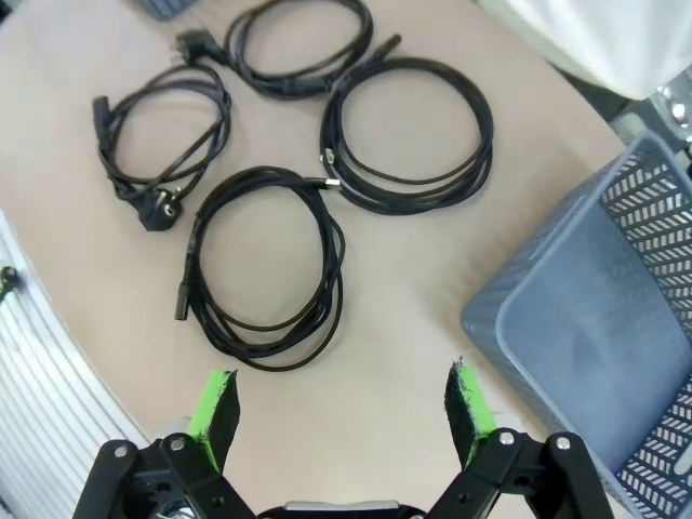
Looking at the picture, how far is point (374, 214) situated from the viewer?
14.02 inches

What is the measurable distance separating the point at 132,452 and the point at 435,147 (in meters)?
0.35

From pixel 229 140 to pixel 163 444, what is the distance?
33.3 cm

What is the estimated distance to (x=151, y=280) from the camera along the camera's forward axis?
1.165ft

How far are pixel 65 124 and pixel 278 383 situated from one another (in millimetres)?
402

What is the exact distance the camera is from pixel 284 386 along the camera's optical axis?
13.61 inches

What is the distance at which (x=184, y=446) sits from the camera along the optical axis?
0.09 m

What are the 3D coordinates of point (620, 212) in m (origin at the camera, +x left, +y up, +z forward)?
(-0.279, 0.057, 0.328)

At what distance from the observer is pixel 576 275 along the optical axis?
0.34 metres

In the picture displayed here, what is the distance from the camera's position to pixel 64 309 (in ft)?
1.16

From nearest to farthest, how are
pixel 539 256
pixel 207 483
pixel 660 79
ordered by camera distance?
1. pixel 207 483
2. pixel 539 256
3. pixel 660 79

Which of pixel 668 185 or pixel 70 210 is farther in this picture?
pixel 70 210

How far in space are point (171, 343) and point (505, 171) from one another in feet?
1.21

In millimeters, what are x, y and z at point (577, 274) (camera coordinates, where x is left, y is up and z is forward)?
(-232, -6, 344)

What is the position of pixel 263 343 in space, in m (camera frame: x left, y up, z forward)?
(0.076, -0.069, 0.349)

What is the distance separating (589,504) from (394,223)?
1.006ft

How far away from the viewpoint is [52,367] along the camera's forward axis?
49.5 centimetres

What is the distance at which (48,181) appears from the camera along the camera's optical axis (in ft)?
1.20

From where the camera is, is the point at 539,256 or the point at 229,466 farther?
the point at 229,466

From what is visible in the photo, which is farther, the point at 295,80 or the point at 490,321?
the point at 295,80

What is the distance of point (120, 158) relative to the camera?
36.6cm

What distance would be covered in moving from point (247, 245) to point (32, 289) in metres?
0.46

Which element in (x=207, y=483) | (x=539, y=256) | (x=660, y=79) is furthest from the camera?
(x=660, y=79)
